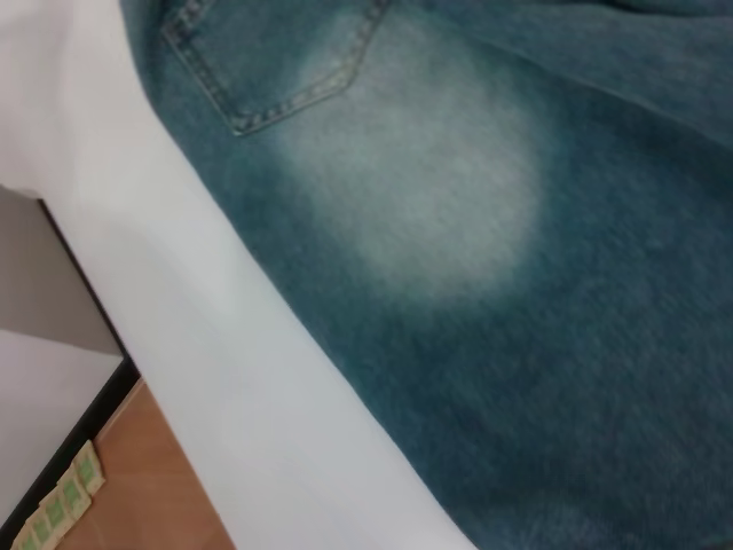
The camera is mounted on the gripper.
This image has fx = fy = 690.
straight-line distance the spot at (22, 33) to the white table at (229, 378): 376 millimetres
